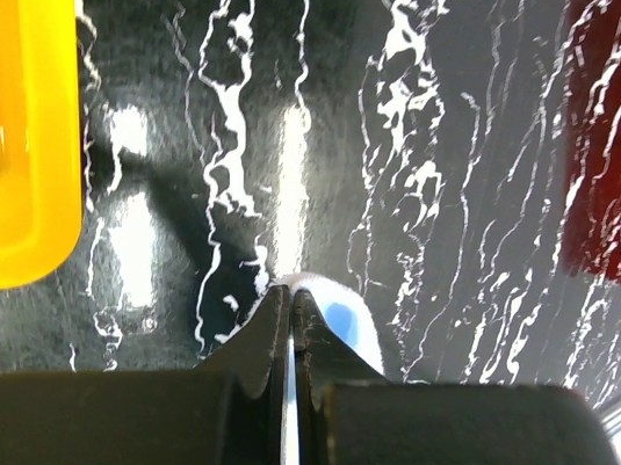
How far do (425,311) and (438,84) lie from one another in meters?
0.163

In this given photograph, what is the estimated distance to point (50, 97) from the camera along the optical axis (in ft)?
0.355

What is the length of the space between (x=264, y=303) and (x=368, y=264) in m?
0.171

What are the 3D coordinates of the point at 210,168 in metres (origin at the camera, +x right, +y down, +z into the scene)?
(-0.045, -0.029, 0.205)

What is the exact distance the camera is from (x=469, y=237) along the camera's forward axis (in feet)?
1.097

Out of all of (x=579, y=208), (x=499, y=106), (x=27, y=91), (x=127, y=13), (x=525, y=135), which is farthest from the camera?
(x=579, y=208)

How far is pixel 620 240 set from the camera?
1.604ft

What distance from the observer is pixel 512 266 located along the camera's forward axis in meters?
0.383

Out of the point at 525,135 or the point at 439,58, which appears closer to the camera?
the point at 439,58

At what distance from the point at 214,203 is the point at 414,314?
0.610ft

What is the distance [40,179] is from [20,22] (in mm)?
36

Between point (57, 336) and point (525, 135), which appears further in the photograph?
point (525, 135)

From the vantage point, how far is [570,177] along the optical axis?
38.3 centimetres

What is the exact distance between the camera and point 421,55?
0.249 metres

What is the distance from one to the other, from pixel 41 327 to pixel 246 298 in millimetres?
97

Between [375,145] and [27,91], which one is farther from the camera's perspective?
[375,145]

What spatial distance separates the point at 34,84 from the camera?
0.347ft

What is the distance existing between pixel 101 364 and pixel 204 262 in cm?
6.8

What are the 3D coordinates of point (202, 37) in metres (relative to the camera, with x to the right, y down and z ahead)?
(-0.044, -0.079, 0.183)

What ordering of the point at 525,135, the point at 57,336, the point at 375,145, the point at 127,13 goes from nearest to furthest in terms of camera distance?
the point at 127,13 → the point at 57,336 → the point at 375,145 → the point at 525,135

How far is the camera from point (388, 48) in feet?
0.769

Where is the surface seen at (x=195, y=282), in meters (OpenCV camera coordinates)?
(-0.057, 0.025, 0.221)

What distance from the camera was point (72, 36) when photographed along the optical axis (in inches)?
4.21
